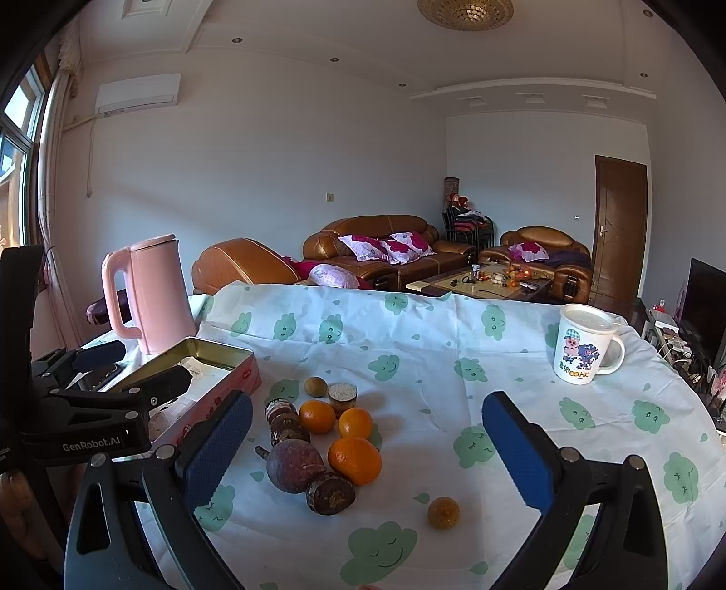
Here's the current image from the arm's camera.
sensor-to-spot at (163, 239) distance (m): 0.40
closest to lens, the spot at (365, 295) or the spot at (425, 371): spot at (425, 371)
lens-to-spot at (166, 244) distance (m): 0.41
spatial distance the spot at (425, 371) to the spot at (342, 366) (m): 0.12
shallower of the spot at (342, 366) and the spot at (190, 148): spot at (342, 366)
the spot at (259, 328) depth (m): 0.52
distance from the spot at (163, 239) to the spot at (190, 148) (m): 2.28
